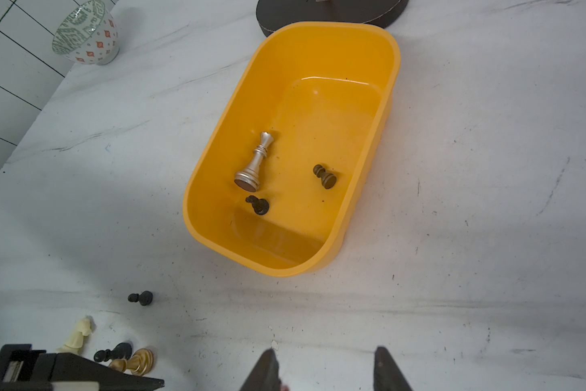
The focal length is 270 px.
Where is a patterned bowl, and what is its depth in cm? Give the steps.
Position in the image: (95, 47)
Opposite edges: (55, 53), (114, 23)
Size in pixels = √((114 − 55)² + (53 − 23)²) = 66 px
Physical size ≈ 11.7 cm
Distance from the camera = focal length × physical size ÷ size in pixels = 270 × 11.7 ÷ 66 = 47.9 cm
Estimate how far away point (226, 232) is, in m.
0.295
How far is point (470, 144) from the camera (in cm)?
27.0
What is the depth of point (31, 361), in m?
0.180
